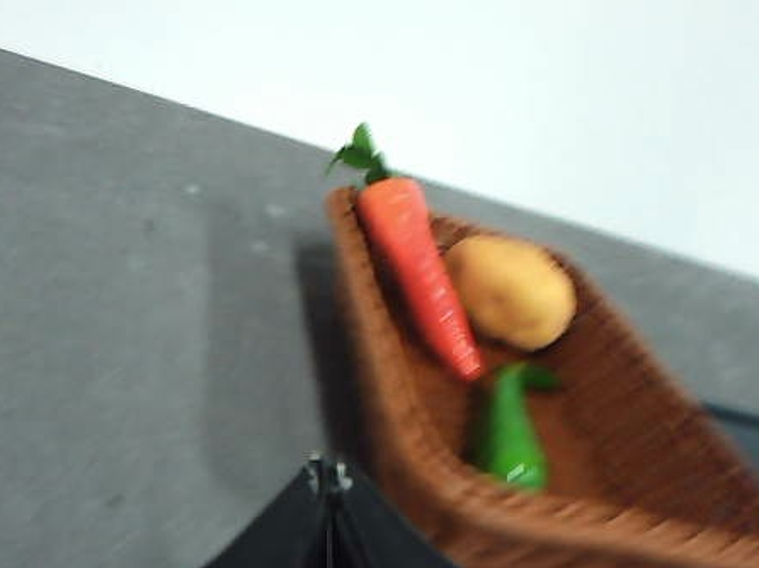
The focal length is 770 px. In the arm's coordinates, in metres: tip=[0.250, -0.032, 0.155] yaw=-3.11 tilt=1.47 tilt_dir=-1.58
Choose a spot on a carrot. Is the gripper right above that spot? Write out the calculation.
Carrot: at (419, 267)
Spot straight below the gripper: below the picture
Error right in the picture ≈ 0.081 m
Error up in the picture ≈ 0.319 m
Picture right, in the arm's axes = (cos(yaw), sin(yaw)) = (cos(-3.11), sin(-3.11)) = (-1.000, -0.032)
Picture up, in the arm's axes = (-sin(yaw), cos(yaw)) = (0.032, -1.000)
Move = error right × picture right + error up × picture up = 0.081 × (-1.000, -0.032) + 0.319 × (0.032, -1.000) = (-0.071, -0.322) m
Goal = tip + move = (0.250, -0.032) + (-0.071, -0.322) = (0.179, -0.354) m
Distance to move = √((-0.071)² + (-0.322)²) = 0.330 m
Lined up (within 0.02 m)? 0.330 ≥ 0.02, so no
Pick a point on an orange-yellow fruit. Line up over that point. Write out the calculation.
Orange-yellow fruit: at (511, 293)
Spot straight below the gripper: below the picture
Error right in the picture ≈ 0.144 m
Error up in the picture ≈ 0.330 m
Picture right, in the arm's axes = (cos(yaw), sin(yaw)) = (cos(-3.11), sin(-3.11)) = (-1.000, -0.032)
Picture up, in the arm's axes = (-sin(yaw), cos(yaw)) = (0.032, -1.000)
Move = error right × picture right + error up × picture up = 0.144 × (-1.000, -0.032) + 0.330 × (0.032, -1.000) = (-0.133, -0.335) m
Goal = tip + move = (0.250, -0.032) + (-0.133, -0.335) = (0.117, -0.367) m
Distance to move = √((-0.133)² + (-0.335)²) = 0.360 m
Lined up before the move (within 0.02 m)? 0.360 ≥ 0.02, so no
